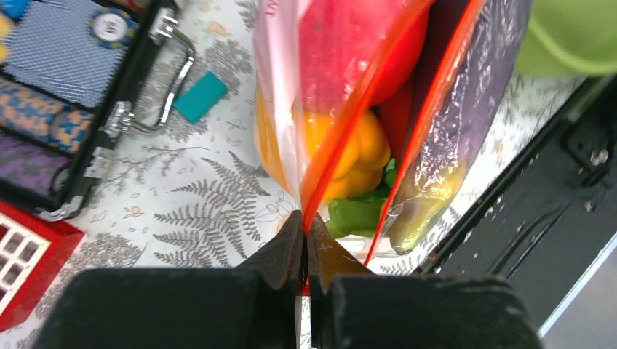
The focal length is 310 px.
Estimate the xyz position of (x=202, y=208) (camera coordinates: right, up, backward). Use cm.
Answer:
(-10.7, -3.0, -31.0)

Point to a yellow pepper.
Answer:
(356,145)

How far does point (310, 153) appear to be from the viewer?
12.3 cm

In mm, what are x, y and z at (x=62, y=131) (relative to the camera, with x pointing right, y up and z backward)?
(-209, 39, -261)

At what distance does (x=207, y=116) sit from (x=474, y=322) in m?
0.320

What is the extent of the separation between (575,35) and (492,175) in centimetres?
18.8

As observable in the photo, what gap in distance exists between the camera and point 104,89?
285mm

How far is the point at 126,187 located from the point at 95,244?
0.062 m

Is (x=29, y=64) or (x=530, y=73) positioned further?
(x=530, y=73)

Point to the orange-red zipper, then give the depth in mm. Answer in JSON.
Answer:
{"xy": [364, 94], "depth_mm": 119}

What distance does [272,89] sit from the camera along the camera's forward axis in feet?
0.391

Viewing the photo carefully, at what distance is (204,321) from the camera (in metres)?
0.031

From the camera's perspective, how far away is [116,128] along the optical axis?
0.912ft

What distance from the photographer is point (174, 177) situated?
31.0 centimetres

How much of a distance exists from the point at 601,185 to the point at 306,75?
38.8 centimetres

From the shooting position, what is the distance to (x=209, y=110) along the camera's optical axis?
31.8 cm

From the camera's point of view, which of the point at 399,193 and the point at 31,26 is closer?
the point at 399,193

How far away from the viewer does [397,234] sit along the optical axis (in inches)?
5.20

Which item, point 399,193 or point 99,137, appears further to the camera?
point 99,137
